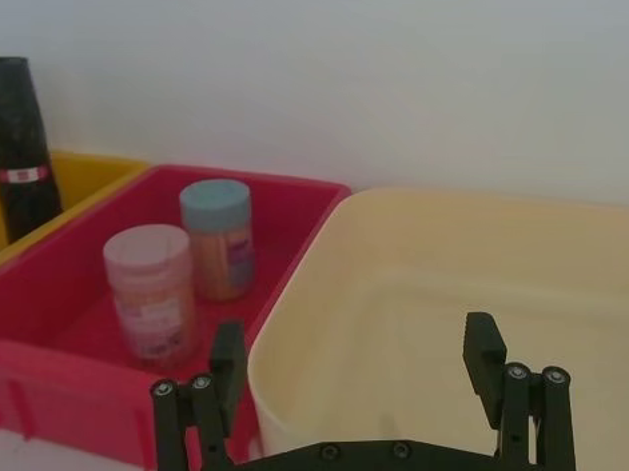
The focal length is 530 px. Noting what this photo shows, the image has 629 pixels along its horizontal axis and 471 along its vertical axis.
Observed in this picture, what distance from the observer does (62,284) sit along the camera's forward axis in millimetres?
359

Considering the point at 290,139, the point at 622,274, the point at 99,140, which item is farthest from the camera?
the point at 99,140

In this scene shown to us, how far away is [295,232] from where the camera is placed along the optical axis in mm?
440

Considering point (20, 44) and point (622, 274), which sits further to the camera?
point (20, 44)

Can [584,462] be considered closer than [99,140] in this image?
Yes

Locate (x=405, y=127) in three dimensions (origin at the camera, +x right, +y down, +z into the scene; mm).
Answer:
(68, -81, 388)

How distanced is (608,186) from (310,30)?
239mm

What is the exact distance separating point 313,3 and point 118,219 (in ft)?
0.715

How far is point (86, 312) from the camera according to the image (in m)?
0.384

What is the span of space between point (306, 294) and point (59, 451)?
156 mm

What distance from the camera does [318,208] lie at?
42.4 cm

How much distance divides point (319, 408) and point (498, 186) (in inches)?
8.17

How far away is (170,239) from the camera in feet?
1.046

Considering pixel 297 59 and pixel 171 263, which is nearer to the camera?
pixel 171 263

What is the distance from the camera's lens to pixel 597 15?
1.011 feet

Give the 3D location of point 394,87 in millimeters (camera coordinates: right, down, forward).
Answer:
(58, -108, 375)

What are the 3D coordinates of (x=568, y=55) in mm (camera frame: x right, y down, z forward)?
(163, -116, 325)

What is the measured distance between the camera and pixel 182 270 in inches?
12.32

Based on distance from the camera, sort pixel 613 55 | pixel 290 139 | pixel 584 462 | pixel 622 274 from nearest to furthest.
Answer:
pixel 584 462 → pixel 613 55 → pixel 622 274 → pixel 290 139

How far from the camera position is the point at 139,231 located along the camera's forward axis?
1.069 ft

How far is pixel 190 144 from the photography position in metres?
0.461

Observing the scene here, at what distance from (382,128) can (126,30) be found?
228 millimetres

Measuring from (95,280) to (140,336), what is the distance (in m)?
0.096
